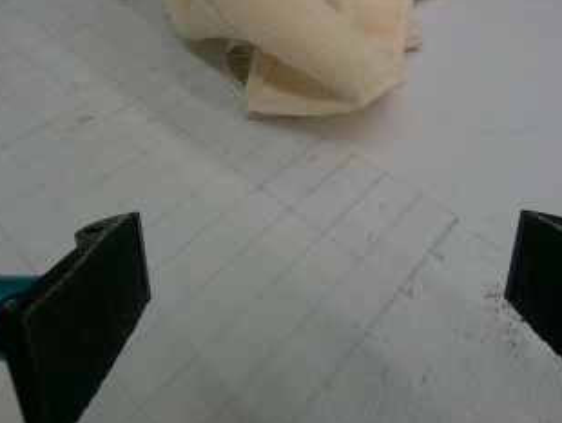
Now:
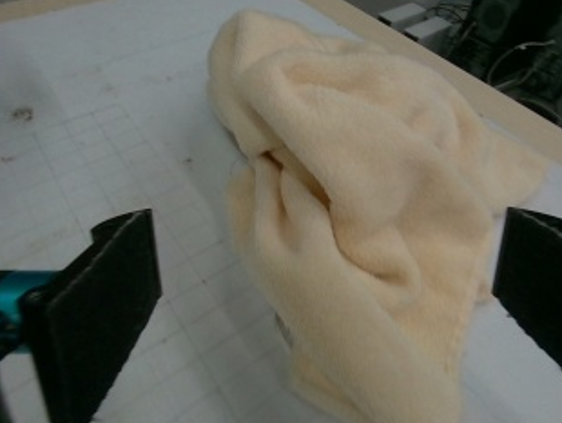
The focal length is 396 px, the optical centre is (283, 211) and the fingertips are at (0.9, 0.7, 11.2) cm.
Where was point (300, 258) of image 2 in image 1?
out of view
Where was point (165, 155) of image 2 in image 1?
out of view
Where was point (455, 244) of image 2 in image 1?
out of view
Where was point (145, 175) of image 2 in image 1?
[80, 10]
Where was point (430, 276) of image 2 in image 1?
[363, 22]
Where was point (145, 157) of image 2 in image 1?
[77, 0]
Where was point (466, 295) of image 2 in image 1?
[397, 33]
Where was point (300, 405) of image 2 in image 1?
[262, 131]
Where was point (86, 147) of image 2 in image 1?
[13, 0]
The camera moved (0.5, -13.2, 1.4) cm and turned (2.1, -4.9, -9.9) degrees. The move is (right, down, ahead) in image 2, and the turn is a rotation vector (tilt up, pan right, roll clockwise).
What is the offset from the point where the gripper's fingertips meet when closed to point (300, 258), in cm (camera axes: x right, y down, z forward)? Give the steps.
Match in image 1: out of view, so can't triangulate
Depth by eye ≈ 17.5 cm
Right of the camera = (x − centre x) × depth / focal length = (300 − 283) × 17.5 / 396 = 0.8 cm
Down from the camera = (y − centre y) × depth / focal length = (258 − 211) × 17.5 / 396 = 2.1 cm
Offset = (right, down, depth) − fingertips = (0.8, 2.1, 17.5) − (0.9, 0.7, 11.2) = (-0.1, 1.4, 6.3) cm
Between the fingers? no
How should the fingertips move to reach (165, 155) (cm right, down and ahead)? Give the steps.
Match in image 1: out of view, so can't triangulate
Depth by eye ≈ 30.8 cm
Right of the camera = (x − centre x) × depth / focal length = (165 − 283) × 30.8 / 396 = -9.2 cm
Down from the camera = (y − centre y) × depth / focal length = (155 − 211) × 30.8 / 396 = -4.4 cm
Offset = (right, down, depth) − fingertips = (-9.2, -4.4, 30.8) − (0.9, 0.7, 11.2) = (-10.1, -5.1, 19.6) cm
Between the fingers? no
